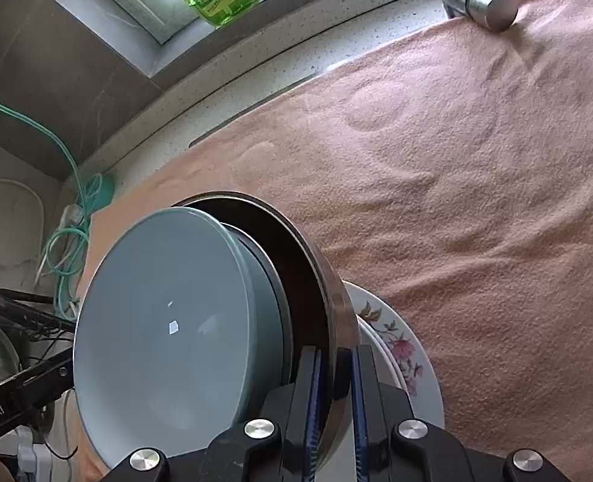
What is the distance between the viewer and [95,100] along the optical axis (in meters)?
0.551

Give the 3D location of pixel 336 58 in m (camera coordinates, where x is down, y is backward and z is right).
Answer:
(-0.236, -0.439, 0.046)

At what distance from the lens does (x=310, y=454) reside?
0.234 feet

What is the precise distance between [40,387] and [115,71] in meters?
0.539

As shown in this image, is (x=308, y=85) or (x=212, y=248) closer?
(x=212, y=248)

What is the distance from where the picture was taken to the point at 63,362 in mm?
155

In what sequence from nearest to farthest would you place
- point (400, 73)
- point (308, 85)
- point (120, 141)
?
point (400, 73) < point (308, 85) < point (120, 141)

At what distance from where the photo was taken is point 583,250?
0.183 m

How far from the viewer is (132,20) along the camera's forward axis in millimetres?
528

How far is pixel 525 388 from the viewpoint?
0.174m

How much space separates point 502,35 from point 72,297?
2.384 ft

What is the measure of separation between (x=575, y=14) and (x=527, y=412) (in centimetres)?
36.0

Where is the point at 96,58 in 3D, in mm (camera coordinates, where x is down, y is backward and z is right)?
(-289, -481, -322)

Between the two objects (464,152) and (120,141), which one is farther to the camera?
(120,141)

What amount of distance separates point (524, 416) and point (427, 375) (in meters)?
0.066

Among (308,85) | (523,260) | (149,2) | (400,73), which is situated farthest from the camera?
(149,2)

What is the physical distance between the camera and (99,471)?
0.336m

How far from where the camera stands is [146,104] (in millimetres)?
582

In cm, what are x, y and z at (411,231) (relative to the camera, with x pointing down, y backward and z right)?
(-0.7, -25.4, 8.0)

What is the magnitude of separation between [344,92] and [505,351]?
0.915ft

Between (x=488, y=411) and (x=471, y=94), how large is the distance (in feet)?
0.791

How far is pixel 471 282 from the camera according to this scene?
218 millimetres
